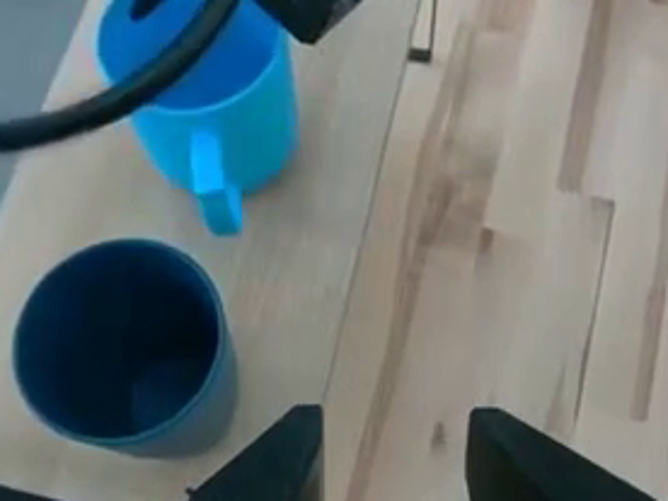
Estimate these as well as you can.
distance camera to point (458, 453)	19.7 inches
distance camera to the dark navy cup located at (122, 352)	13.9 inches
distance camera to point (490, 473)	3.6 inches
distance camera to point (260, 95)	13.8 inches
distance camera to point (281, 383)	14.7 inches
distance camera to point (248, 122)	14.2 inches
